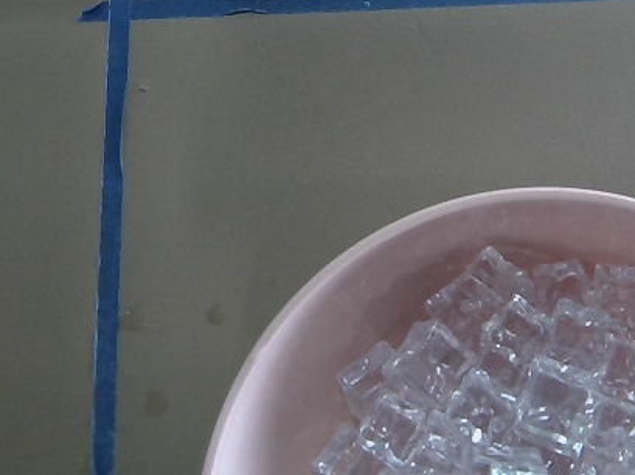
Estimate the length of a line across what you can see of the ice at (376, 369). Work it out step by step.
Physical span ≈ 2.5 cm
Endpoints: (346, 400), (393, 353)
Apparent span = √((393 - 346)² + (400 - 353)²) = 66 px
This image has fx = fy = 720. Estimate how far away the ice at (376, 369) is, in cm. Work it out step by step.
Depth = focal length · physical span / apparent span = 720 · 2.5 / 66 = 27.3 cm
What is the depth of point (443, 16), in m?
0.322
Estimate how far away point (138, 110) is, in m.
0.325
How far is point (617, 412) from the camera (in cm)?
25.0
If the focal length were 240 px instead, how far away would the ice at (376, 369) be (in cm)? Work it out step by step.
Depth = focal length · physical span / apparent span = 240 · 2.5 / 66 = 9.1 cm
